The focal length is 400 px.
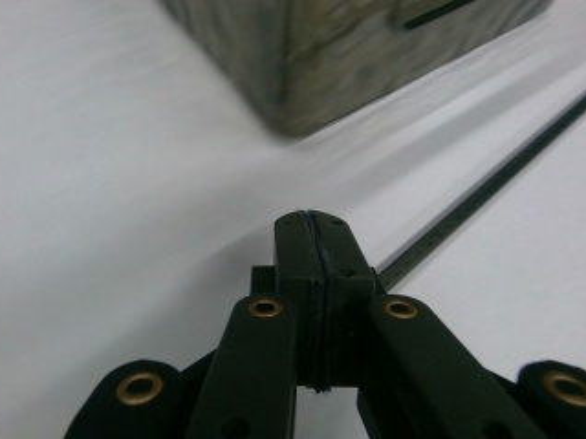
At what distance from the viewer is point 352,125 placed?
0.150m

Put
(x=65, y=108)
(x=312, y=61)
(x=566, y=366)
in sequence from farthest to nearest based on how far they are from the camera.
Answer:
(x=65, y=108) > (x=312, y=61) > (x=566, y=366)

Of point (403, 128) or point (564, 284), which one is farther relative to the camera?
point (403, 128)

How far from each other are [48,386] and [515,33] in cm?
22.2

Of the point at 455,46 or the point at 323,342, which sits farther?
the point at 455,46

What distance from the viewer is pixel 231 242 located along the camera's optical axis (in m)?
0.126

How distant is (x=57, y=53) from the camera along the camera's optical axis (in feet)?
0.514

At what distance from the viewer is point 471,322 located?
121 millimetres

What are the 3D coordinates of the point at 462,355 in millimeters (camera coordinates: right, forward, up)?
(26, 61, -21)

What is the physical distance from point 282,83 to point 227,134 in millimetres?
31

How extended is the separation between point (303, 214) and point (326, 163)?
48mm

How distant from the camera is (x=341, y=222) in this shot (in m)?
0.096

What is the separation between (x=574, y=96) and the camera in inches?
6.50

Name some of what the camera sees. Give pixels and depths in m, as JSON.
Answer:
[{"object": "thin black chopstick", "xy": [515, 165], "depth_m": 0.148}]

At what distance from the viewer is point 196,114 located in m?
0.148

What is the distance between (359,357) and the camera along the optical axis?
76 mm

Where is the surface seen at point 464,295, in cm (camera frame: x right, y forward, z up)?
(5.2, 12.4, -2.3)

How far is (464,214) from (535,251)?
0.025m
